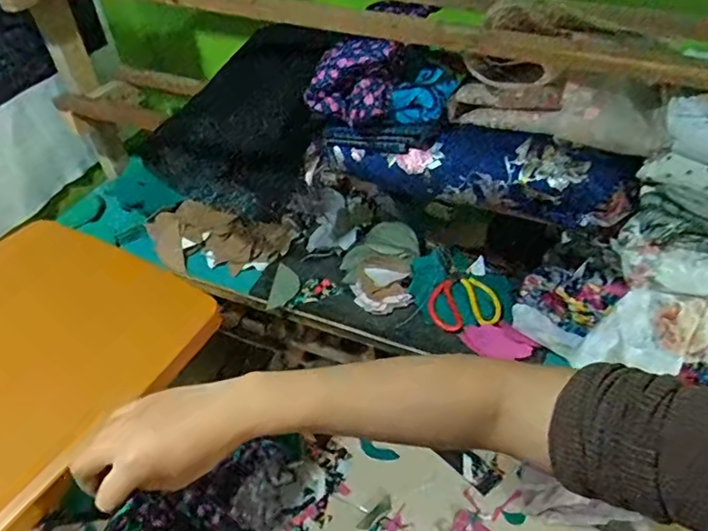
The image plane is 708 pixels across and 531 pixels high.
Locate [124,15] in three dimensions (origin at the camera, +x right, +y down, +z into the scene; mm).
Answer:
(-540, -588, 1266)

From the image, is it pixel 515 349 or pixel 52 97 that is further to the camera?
pixel 52 97

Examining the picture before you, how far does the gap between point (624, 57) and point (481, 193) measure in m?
0.23

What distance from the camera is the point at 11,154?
1.05m

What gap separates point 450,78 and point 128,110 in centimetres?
71.6

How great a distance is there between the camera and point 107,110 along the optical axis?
3.680ft

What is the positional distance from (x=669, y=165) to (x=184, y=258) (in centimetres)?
84.1

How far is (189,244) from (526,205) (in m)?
0.67

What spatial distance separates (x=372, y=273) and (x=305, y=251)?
15.1 centimetres

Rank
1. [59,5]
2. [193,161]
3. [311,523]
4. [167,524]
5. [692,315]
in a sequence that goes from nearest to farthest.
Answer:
[167,524] < [692,315] < [193,161] < [59,5] < [311,523]

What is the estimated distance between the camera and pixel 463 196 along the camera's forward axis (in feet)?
2.54

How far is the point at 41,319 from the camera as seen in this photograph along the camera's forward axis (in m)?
0.86

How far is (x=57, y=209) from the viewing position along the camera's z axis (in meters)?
1.20

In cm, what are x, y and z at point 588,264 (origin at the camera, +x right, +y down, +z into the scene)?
(42.2, -0.2, 97.0)

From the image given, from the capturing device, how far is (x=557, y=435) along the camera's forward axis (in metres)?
0.32

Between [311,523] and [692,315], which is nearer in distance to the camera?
[692,315]

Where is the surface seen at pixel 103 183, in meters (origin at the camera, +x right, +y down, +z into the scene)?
(-0.579, -0.190, 1.244)

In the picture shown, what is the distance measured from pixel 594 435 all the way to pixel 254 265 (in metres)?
0.83

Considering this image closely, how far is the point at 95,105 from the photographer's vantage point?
42.08 inches

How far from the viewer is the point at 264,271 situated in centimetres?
105.0

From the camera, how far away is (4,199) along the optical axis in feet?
3.50

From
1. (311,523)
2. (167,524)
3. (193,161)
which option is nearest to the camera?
(167,524)

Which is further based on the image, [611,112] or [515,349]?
[515,349]
